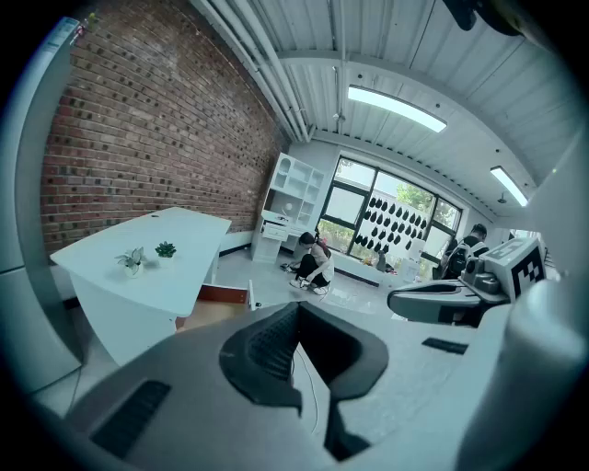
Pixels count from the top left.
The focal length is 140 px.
Operator: How far is the surface at 382,309 from me, looking through this camera, in m? Just the number.
Robot: 1.90
Operator: How far is the surface at 371,205 from me, looking through this camera, in m? Just the number.
Robot: 2.93
Operator: How far is the surface at 255,165 from me, looking through this camera, in m? Just the number.
Robot: 2.12
Operator: How far is the surface at 192,327 from me, looking through this camera, in m? Just the number.
Robot: 0.44
Operator: How far is the surface at 357,201 from me, looking through this camera, in m? Just the number.
Robot: 3.02
Operator: How far is the surface at 330,189 from me, looking through this camera, in m? Just the number.
Robot: 3.15
